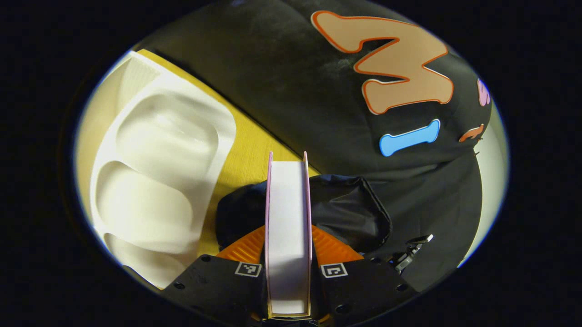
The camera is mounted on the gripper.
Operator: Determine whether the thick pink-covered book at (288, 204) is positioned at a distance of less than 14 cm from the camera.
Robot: yep
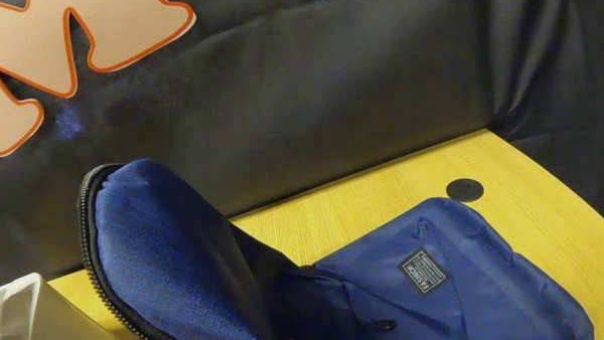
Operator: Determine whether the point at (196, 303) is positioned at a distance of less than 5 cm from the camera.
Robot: nope
